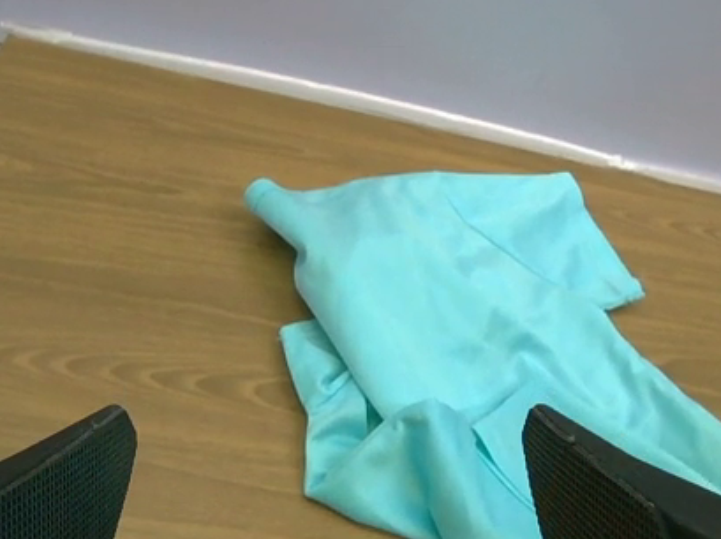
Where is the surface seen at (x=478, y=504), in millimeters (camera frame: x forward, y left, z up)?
(358, -63, -125)

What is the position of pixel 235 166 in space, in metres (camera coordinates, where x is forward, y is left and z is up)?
(0.556, 0.099, 0.081)

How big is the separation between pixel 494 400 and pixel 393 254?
118 millimetres

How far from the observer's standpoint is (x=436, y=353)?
0.442 meters

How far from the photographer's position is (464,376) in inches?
17.68

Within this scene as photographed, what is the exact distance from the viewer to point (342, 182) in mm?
572

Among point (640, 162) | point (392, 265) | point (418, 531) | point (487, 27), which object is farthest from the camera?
point (640, 162)

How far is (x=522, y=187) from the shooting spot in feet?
1.986

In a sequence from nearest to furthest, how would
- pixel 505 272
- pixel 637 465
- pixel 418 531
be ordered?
1. pixel 637 465
2. pixel 418 531
3. pixel 505 272

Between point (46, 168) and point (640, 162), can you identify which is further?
point (640, 162)

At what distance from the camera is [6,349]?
1.326 feet

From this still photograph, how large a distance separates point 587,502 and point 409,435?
272 mm

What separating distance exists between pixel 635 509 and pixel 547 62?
602 mm

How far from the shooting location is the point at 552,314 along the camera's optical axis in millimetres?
516

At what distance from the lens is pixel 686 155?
699 mm

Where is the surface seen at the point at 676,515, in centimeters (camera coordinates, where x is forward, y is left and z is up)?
(8.5, -4.0, -3.1)

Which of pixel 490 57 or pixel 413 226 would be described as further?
pixel 490 57

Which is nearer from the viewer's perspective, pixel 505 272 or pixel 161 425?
pixel 161 425

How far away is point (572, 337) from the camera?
50.7cm

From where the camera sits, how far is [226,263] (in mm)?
487

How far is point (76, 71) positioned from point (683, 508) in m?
0.611

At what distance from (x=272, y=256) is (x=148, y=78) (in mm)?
222

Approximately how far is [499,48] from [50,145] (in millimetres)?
385
